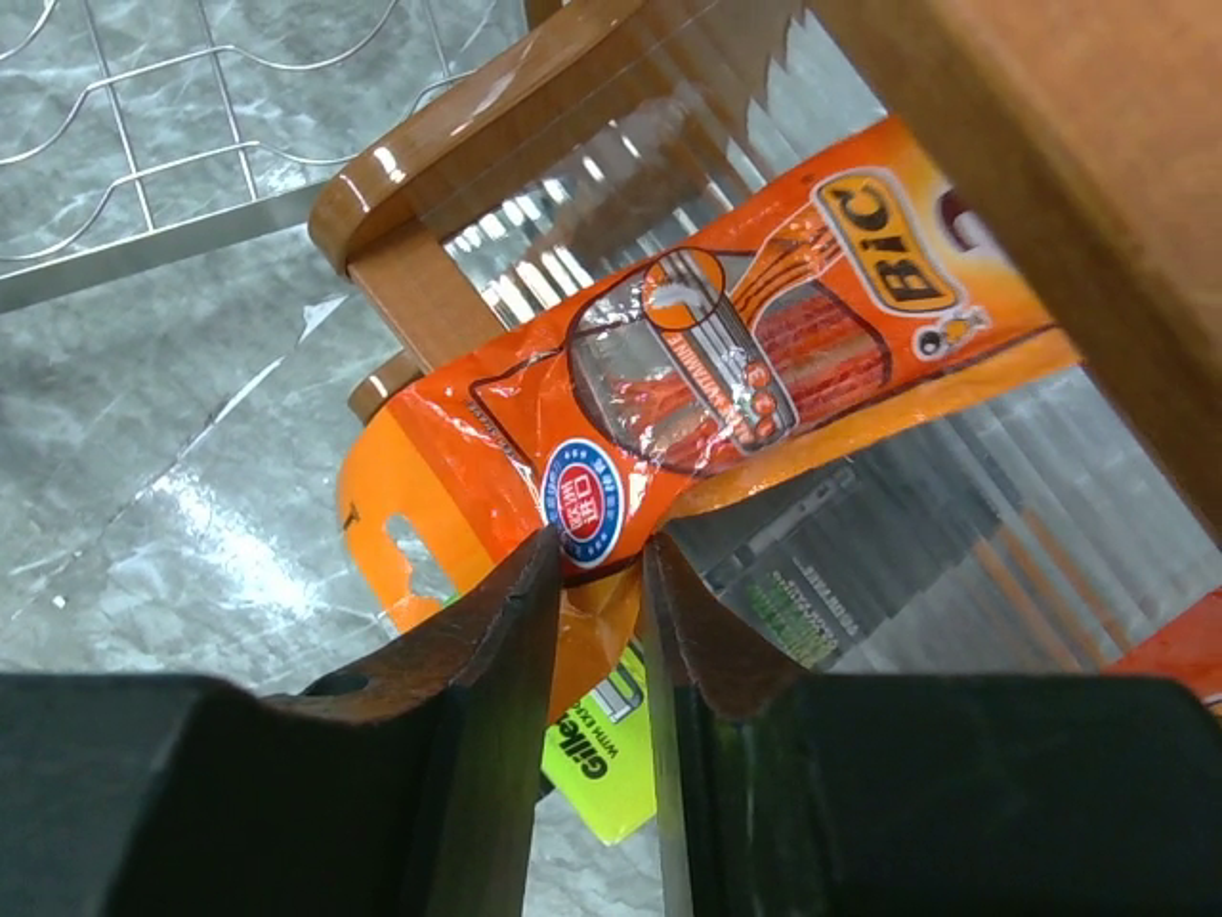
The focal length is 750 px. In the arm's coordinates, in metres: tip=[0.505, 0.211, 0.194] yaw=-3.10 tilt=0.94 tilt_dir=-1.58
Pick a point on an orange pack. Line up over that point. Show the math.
Orange pack: pixel (846, 310)
Going straight down, the gripper lands at: (599, 547)
Error right in the picture ≈ 0.046 m
Error up in the picture ≈ 0.044 m
Picture right, in the arm's axes = (cos(yaw), sin(yaw)) = (cos(-3.10), sin(-3.10)) = (-0.999, -0.042)
Picture up, in the arm's axes = (-sin(yaw), cos(yaw)) = (0.042, -0.999)
Move = error right * picture right + error up * picture up = 0.046 * (-0.999, -0.042) + 0.044 * (0.042, -0.999) = (-0.044, -0.046) m
Target = tip + move = (0.505, 0.211) + (-0.044, -0.046) = (0.461, 0.165) m
Length of the move = sqrt((-0.044)^2 + (-0.046)^2) = 0.064 m
Lined up before the move (within 0.02 m)? 0.064 >= 0.02, so no
